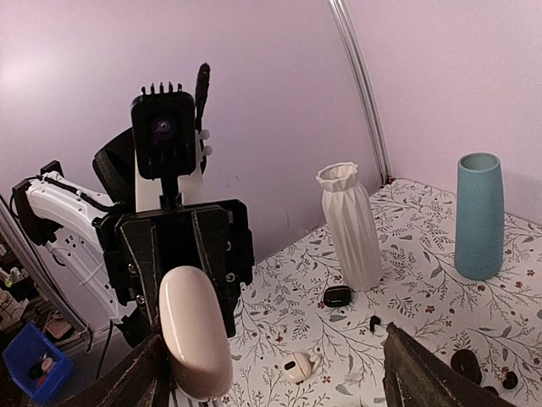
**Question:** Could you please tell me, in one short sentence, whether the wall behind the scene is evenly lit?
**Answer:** No, the wall is brighter in some areas and more shadowed in others.

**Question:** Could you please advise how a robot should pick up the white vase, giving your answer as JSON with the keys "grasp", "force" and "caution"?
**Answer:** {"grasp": "close the fingers around the sides of the body", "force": "gentle but secure", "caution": "it may be fragile, so lift it slowly and avoid tipping it"}

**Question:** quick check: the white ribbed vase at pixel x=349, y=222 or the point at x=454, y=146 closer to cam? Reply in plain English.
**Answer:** Pretty sure it's the white ribbed vase at pixel x=349, y=222.

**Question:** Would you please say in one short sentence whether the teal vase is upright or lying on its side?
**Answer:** The teal vase is standing upright.

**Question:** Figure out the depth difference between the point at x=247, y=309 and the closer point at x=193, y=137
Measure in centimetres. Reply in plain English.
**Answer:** By about 43.6 cm.

